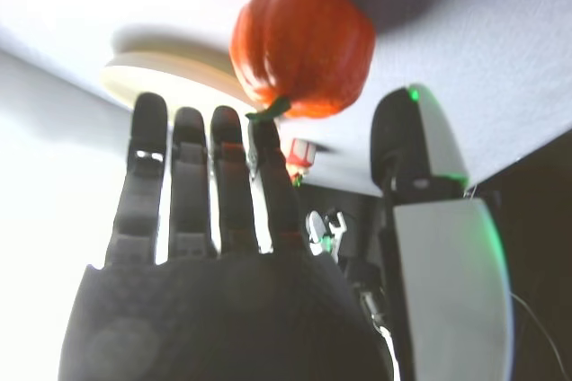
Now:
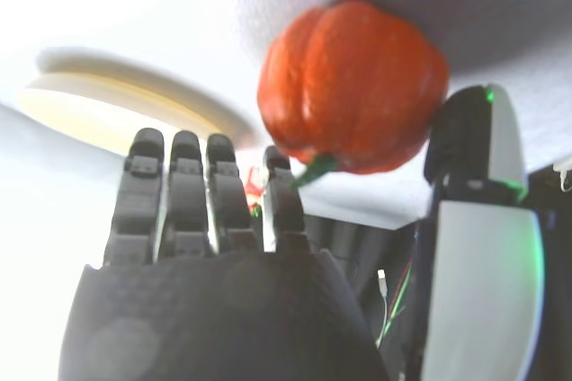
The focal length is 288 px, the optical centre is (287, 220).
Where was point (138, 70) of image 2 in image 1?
[197, 44]
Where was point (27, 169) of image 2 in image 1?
[98, 143]
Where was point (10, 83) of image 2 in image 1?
[88, 65]
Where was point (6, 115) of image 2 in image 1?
[82, 96]
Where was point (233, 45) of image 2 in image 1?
hidden
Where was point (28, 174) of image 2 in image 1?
[99, 148]
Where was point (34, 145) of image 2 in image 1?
[104, 122]
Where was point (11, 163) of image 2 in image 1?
[85, 137]
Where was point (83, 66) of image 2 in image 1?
[151, 43]
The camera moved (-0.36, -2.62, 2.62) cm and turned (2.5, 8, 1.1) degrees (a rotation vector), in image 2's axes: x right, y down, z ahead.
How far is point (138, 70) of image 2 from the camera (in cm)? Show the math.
In image 1: (197, 44)
Lens distortion: too large to triangulate
Estimated depth ~ 18.7 cm
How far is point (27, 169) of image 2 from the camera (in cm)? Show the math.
In image 1: (98, 143)
Lens distortion: too large to triangulate
Estimated depth ~ 35.8 cm
